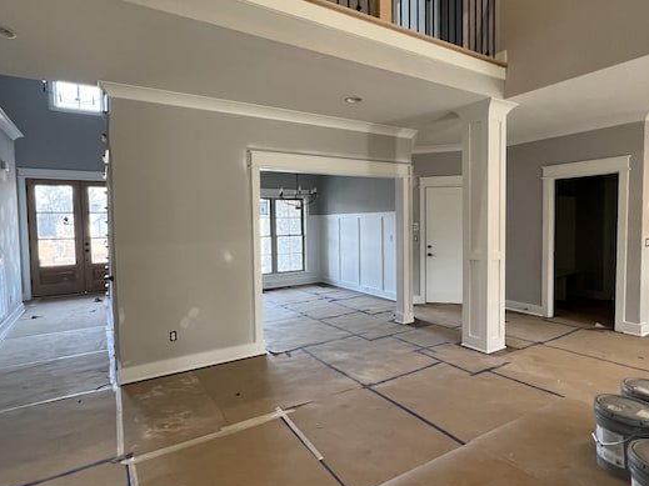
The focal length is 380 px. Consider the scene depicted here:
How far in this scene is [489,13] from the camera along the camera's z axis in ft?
12.7

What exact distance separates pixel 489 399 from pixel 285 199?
20.7 ft

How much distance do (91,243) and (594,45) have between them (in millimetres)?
8506

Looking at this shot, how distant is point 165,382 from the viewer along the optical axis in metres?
3.41

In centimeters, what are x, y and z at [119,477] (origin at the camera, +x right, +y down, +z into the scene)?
(-116, 132, 214)

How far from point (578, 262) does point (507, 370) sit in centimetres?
466

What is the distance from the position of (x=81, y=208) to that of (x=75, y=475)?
6.81 metres

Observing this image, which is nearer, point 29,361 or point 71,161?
point 29,361

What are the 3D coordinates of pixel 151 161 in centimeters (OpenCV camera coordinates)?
(-158, -74, 345)

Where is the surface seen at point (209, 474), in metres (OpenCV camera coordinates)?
(-0.65, 1.31, 2.17)

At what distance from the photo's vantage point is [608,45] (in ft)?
9.83

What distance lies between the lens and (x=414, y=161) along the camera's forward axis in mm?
6281

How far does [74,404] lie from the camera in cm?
303

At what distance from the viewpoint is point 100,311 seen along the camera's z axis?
6.25 m

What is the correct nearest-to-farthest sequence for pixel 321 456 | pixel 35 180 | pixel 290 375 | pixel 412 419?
pixel 321 456 < pixel 412 419 < pixel 290 375 < pixel 35 180

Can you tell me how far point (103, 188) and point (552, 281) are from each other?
8321mm

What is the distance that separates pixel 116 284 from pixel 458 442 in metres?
2.97

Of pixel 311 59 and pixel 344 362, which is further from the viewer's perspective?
pixel 344 362

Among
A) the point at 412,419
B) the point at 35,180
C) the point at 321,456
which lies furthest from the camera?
the point at 35,180

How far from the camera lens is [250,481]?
2.10m

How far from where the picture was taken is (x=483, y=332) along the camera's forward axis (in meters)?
4.07

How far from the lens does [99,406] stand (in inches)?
117
